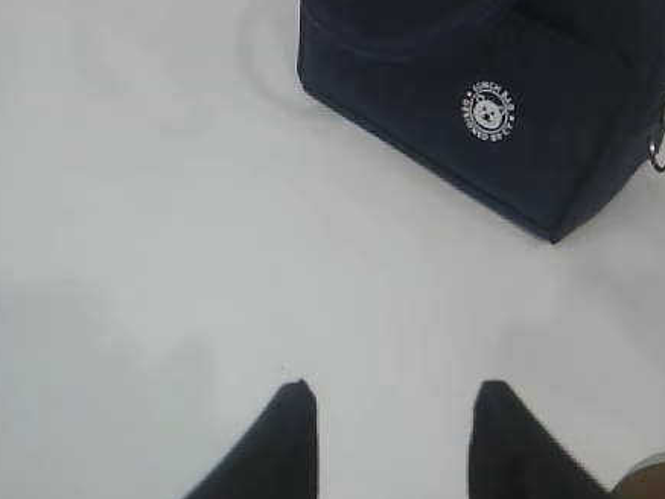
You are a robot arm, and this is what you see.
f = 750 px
How far is the surface at (125,347) from where the picture was taken in inches? Just the number.
Answer:
15.9
Say the depth of the surface at (178,92). (Unit: inches) Just the number.
Answer:
20.6
What is the distance between the camera and the surface at (513,306) in inches? Just the number.
Answer:
16.3
